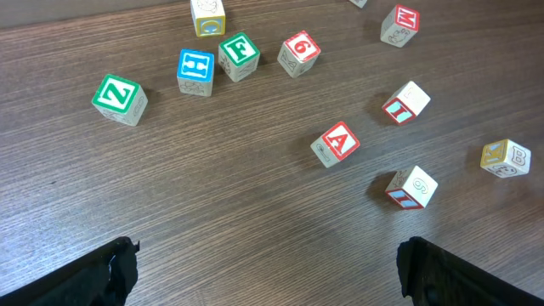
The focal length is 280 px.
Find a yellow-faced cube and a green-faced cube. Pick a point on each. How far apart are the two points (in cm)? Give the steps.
Yellow-faced cube: pixel (210, 28), depth ≈ 28.0 cm
Green-faced cube: pixel (239, 51), depth ≈ 25.8 cm
Gap across the image ≈ 4.5 cm
Depth gap = 28.0 − 25.8 = 2.2 cm
Straight-line distance = √(gap across the image² + depth gap²) = √(4.5² + 2.2²) = 5.0 cm
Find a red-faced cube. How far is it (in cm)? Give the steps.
Pixel: (299, 51)
Edge pixels: (282, 67), (313, 41)
Span in pixels = √((313 − 282)² + (67 − 41)²) = 40 px
Physical span ≈ 4.0 cm
Depth = focal length × physical span ÷ span in pixels = 280 × 4.0 ÷ 40 = 28.0 cm
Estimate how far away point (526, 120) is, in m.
0.35
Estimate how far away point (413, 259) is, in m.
0.09
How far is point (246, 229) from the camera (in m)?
0.25
